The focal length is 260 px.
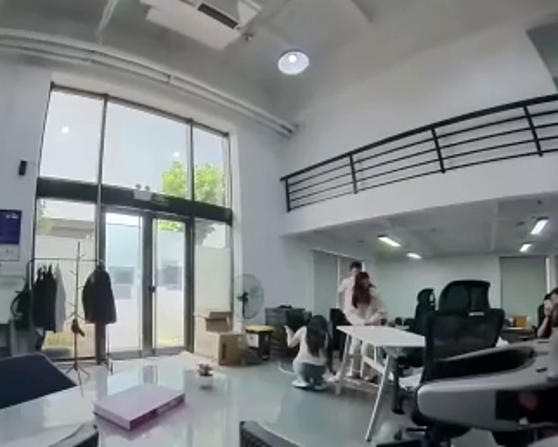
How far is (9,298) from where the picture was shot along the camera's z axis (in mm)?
1850

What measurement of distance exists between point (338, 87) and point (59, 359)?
267.96 inches

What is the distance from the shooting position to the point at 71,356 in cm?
228.2

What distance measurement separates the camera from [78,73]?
3261 millimetres

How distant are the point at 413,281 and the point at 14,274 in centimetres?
806.5

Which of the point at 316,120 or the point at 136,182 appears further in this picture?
the point at 316,120

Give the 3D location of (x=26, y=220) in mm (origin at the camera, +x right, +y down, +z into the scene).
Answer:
(-2950, -241, 2255)

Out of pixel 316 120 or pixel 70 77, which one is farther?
pixel 316 120

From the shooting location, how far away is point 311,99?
235.89 inches

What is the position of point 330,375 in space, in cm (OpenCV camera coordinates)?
(75.4, 181.7, 308.5)

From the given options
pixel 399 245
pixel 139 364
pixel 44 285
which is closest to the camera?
pixel 44 285

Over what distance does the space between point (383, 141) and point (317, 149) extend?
1.35m

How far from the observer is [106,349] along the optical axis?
2760mm

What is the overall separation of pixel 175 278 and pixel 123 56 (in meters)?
3.68

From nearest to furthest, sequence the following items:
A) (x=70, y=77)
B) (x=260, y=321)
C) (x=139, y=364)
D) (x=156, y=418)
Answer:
(x=156, y=418)
(x=139, y=364)
(x=70, y=77)
(x=260, y=321)

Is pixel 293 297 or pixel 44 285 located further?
pixel 293 297

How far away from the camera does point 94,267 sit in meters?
2.93

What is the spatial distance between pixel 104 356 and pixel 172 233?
227.3 centimetres

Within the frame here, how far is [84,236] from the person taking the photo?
295.8 cm

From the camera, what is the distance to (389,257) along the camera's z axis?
24.003ft

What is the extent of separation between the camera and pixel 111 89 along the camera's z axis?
146.09 inches

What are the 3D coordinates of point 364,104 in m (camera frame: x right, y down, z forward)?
(1.665, -2.210, 5.235)

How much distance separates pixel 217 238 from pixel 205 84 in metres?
2.80
